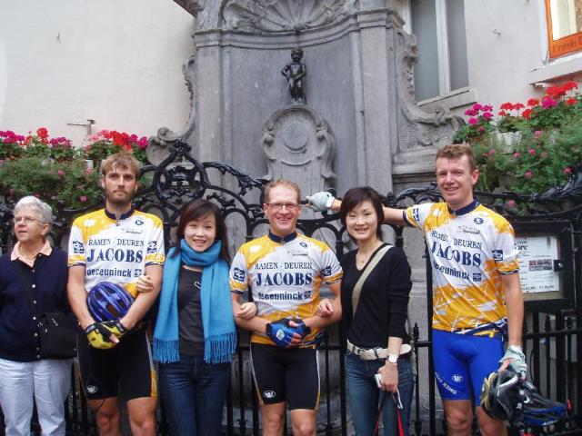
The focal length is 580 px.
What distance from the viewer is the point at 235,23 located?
23.5ft

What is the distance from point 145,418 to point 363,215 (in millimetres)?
1476

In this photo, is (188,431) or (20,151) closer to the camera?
(188,431)

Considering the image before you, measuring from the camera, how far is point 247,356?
4.22m

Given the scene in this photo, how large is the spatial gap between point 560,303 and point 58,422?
3039 millimetres

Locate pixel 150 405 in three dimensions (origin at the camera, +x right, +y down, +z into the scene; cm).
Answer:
(-70, 94, 288)

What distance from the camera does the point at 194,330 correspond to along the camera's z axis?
2.86 meters

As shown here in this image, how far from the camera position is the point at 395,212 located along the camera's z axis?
10.4ft

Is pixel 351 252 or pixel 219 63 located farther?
pixel 219 63

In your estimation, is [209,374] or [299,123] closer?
[209,374]

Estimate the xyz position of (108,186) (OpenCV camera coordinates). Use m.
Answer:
(-0.97, -0.17, 3.05)

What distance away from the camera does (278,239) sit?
2971 millimetres

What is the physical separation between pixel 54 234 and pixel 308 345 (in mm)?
2173

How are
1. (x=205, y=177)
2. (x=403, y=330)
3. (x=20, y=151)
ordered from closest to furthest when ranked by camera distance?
(x=403, y=330) < (x=205, y=177) < (x=20, y=151)

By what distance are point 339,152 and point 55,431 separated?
184 inches

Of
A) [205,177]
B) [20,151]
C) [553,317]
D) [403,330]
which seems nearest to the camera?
[403,330]

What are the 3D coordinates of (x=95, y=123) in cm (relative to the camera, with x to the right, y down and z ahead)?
(-278, -135, 819)

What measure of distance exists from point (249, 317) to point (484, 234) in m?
1.21

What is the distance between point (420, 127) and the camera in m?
6.37

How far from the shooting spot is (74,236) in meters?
2.99

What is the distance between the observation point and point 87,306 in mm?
2910

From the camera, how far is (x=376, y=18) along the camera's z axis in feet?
21.4

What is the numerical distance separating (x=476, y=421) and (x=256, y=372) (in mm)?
1676
